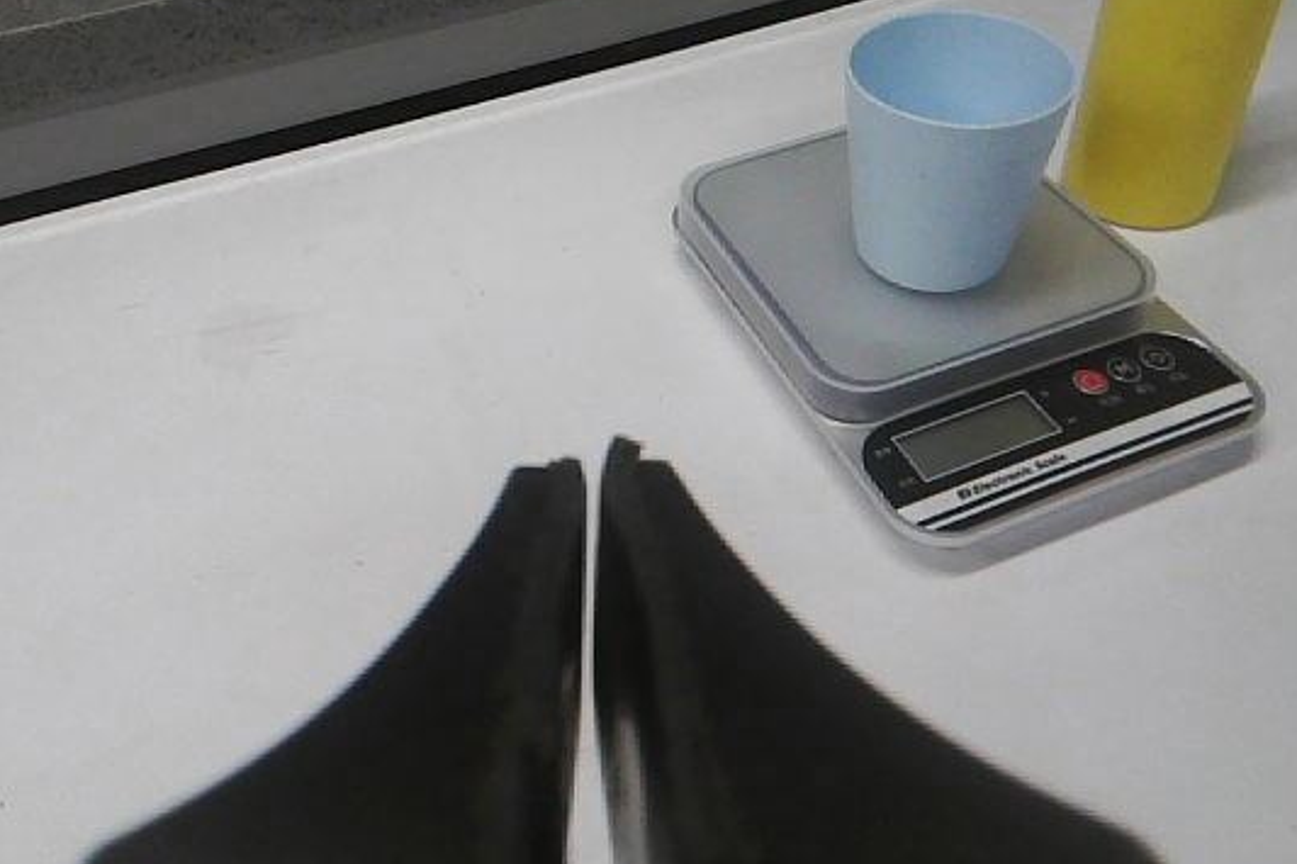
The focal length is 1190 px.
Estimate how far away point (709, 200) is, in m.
0.500
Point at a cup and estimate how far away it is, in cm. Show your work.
Pixel: (957, 93)
Edge pixels: (962, 10), (962, 288)
Size in pixels = 288 − 10 = 278 px
Real size ≈ 10.0 cm
Distance = focal length × real size ÷ size in pixels = 1190 × 10.0 ÷ 278 = 42.8 cm
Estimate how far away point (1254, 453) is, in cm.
42.5
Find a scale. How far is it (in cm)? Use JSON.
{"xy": [1015, 410], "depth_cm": 42.2}
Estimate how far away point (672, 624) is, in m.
0.086
